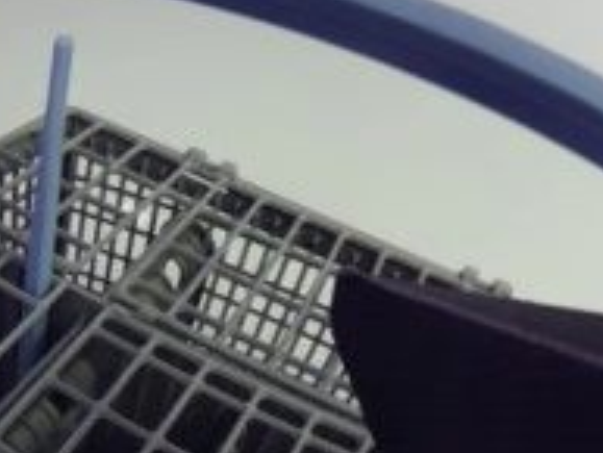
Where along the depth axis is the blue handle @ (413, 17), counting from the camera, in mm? 115 mm
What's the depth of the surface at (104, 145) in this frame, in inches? 9.3 in
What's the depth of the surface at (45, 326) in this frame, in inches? 6.9 in
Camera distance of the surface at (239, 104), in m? 0.517 m
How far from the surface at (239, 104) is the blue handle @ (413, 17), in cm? 41.1 cm
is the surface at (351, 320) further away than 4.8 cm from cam yes
